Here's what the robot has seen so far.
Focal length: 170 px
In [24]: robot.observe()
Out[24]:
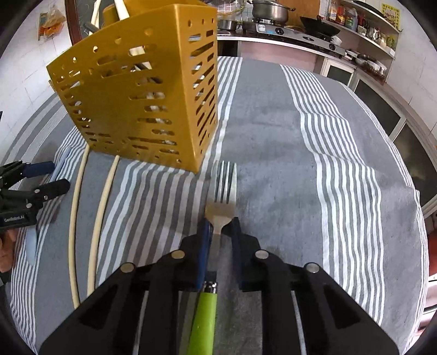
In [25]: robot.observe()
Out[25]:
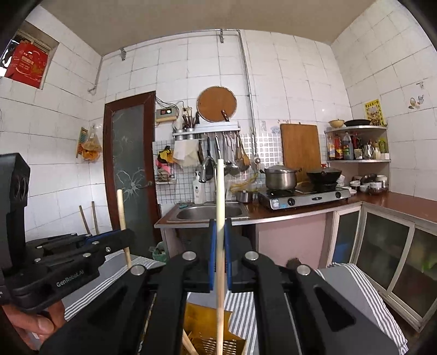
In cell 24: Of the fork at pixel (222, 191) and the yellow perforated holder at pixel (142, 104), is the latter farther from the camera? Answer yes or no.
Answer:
no
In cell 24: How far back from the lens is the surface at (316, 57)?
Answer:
The depth is 76.9 cm.
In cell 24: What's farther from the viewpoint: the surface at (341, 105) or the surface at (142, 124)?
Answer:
That would be the surface at (341, 105).
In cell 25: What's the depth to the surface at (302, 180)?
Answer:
Around 147.6 cm.
